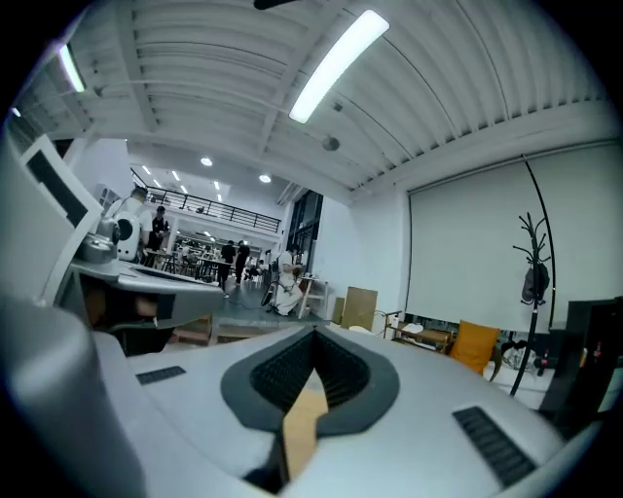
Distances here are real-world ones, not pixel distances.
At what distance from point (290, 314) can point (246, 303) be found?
963 mm

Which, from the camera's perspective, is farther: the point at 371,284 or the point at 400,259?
the point at 371,284

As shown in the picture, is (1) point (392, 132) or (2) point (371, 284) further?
(2) point (371, 284)

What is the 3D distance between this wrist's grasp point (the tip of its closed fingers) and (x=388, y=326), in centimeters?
176.1

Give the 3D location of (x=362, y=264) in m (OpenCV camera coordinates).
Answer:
(0.827, 0.201, 2.426)

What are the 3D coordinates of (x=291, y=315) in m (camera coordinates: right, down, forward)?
(-0.420, 1.190, 2.618)

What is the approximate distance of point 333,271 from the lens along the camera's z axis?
3091 mm

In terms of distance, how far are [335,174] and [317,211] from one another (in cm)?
210.2

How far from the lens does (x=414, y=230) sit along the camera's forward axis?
1928 mm

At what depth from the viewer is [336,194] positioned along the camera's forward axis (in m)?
2.76

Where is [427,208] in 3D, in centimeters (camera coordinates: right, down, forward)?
(164.4, -63.2, 177.0)

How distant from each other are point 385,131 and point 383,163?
644 mm

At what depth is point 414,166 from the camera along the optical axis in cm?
170.6

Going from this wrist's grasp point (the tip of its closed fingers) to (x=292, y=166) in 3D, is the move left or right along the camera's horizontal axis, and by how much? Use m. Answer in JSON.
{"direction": "left", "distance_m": 0.353}

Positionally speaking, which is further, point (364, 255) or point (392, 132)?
point (364, 255)

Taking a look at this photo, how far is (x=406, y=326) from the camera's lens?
1.37 m

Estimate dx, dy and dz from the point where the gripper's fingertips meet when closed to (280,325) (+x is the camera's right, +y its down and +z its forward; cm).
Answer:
(-51.7, 110.7, 205.8)

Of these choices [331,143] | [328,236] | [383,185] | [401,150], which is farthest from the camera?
[328,236]

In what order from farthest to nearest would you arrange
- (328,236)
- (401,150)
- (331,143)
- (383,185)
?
1. (328,236)
2. (383,185)
3. (401,150)
4. (331,143)

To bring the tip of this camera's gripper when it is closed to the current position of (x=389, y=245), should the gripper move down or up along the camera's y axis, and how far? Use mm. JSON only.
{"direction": "up", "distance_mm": 152}

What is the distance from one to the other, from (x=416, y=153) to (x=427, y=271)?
1700 millimetres

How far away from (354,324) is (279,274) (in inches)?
61.86

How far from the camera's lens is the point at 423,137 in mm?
1356

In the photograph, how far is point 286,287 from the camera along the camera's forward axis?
2.67 metres

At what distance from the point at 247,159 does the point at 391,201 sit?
2353mm

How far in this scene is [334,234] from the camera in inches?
131.92

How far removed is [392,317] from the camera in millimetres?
1521
